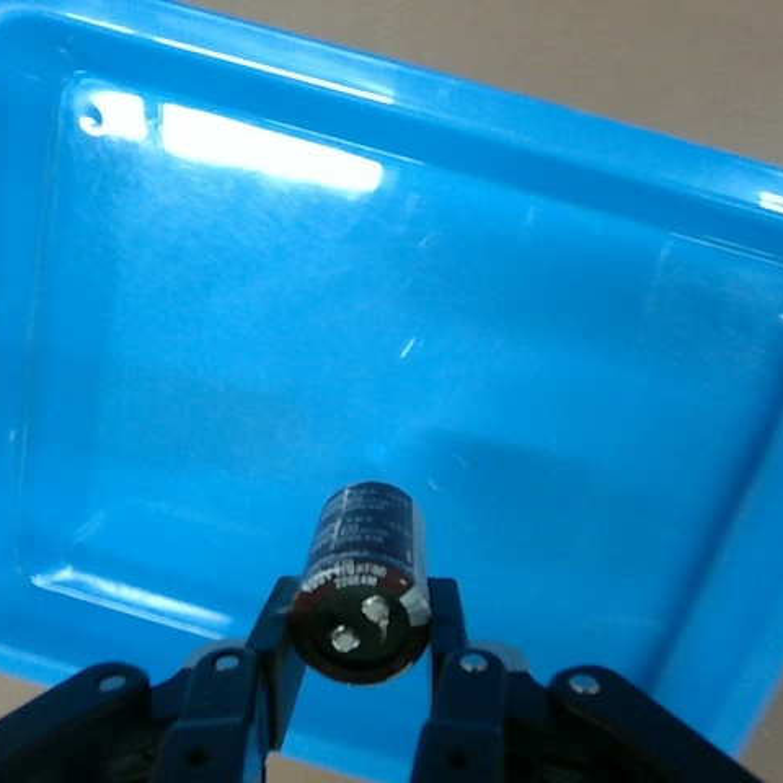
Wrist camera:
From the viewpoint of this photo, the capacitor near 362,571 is 133 mm away.
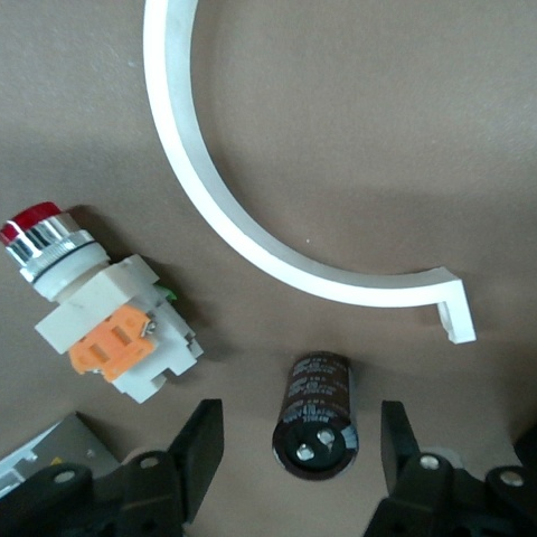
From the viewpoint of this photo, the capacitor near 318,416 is 145 mm away.
